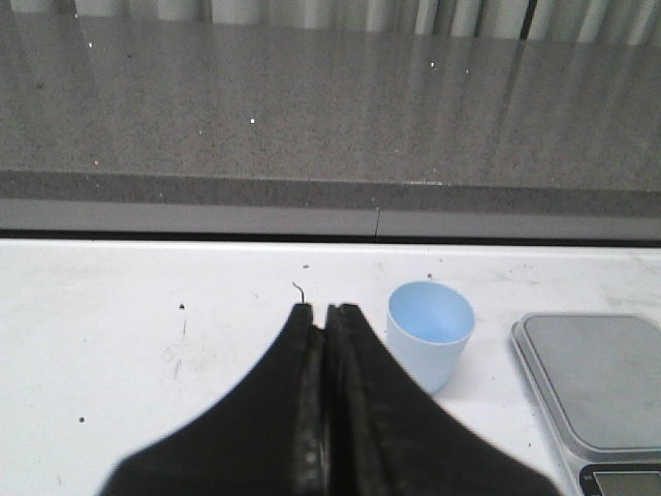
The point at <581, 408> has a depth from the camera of 42.1 cm.
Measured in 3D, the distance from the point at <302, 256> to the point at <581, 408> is 33.0 cm.
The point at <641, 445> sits 39.7 cm from the camera.
